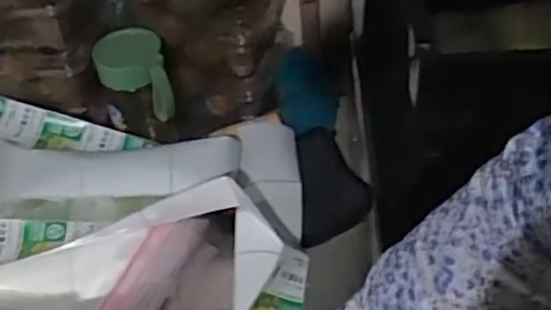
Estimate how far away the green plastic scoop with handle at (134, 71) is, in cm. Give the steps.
Endpoints: (156, 34), (156, 117)
True size: about 8.4 cm
Size in pixels = 117 - 34 = 83 px
Focal length: about 710 px
Distance = focal length * true size / size in pixels = 710 * 8.4 / 83 = 71.9 cm
